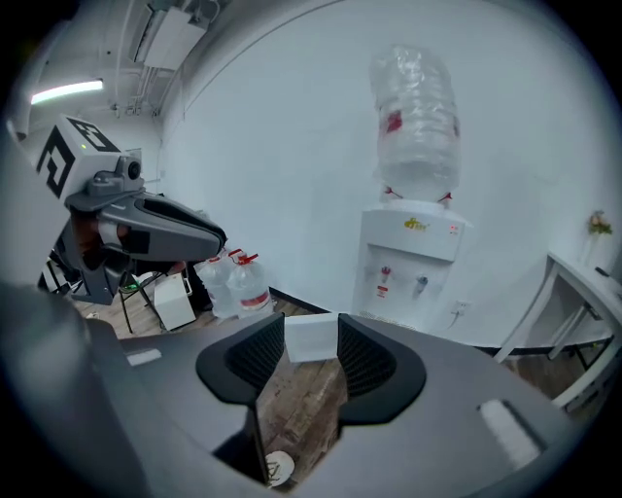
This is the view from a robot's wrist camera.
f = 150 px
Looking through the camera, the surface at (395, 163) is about 36.0 cm away.
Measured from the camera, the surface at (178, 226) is 9.9 cm away.
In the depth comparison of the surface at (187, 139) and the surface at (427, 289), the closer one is the surface at (427, 289).
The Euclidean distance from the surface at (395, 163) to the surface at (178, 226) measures 49.1 cm.
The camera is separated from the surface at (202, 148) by 118.4 cm.
